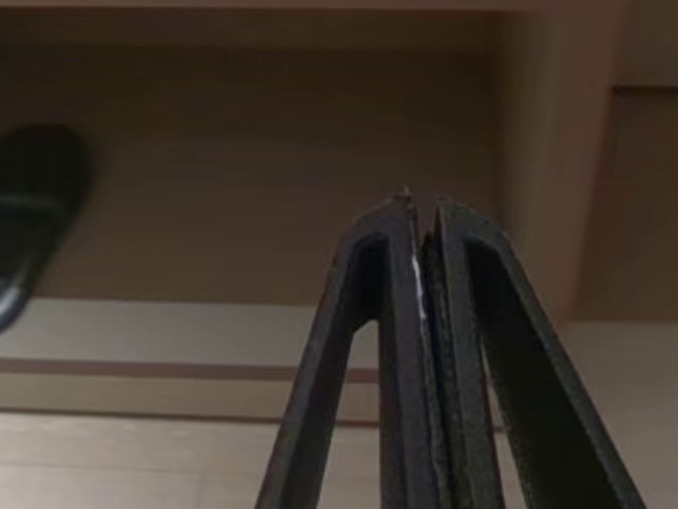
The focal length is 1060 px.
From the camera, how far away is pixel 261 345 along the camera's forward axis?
2.998 ft

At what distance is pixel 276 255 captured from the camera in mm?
997

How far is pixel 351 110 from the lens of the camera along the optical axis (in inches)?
45.62

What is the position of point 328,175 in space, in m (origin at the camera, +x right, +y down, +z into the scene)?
(-0.010, -0.081, 1.081)

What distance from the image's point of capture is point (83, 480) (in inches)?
35.52

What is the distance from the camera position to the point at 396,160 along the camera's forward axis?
1.096 metres

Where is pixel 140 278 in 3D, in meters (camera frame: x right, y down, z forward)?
(-0.182, 0.021, 0.979)

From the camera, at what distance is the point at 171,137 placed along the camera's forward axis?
3.715 ft

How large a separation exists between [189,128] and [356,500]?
1.582ft

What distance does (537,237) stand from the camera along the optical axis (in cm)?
78.2

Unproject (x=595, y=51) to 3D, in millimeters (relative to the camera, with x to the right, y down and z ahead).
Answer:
(163, -129, 677)

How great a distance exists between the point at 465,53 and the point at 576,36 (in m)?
0.567

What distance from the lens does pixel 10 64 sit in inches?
48.85

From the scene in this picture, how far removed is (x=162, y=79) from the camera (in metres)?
1.213
